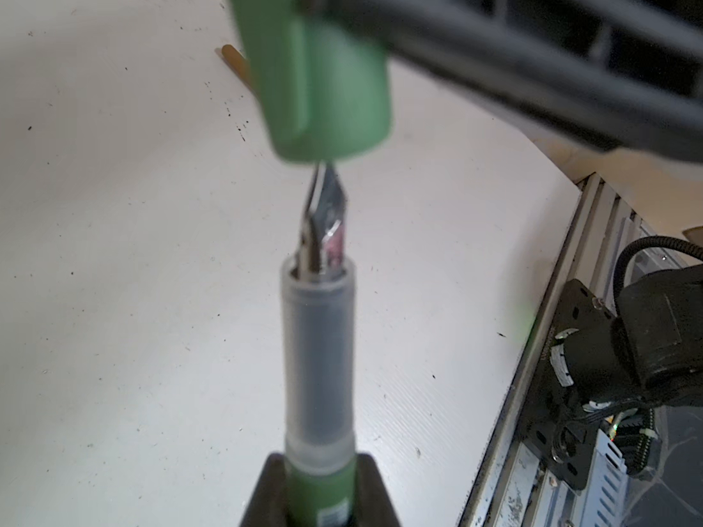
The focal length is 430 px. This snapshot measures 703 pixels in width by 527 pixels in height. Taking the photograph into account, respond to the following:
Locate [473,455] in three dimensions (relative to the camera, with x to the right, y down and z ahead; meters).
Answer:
(0.095, 0.141, 0.356)

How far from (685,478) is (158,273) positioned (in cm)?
52.1

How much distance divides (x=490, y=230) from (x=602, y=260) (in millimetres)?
177

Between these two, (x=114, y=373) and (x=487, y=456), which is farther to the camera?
(x=487, y=456)

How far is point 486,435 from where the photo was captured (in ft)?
1.210

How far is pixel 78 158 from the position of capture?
293 mm

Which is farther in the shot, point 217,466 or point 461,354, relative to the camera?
point 461,354

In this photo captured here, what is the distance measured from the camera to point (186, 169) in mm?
330

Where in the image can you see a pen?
[320,358]

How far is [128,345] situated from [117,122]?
166mm

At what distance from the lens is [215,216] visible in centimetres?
32.7

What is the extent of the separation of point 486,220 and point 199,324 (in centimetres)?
32.4

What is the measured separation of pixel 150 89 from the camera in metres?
0.342

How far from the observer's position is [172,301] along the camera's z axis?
0.288m

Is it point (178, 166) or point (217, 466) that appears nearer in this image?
point (217, 466)

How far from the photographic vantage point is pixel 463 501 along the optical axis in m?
0.337

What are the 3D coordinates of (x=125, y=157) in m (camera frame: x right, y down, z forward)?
(-0.173, -0.076, 0.310)

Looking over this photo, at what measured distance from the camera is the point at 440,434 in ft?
1.146
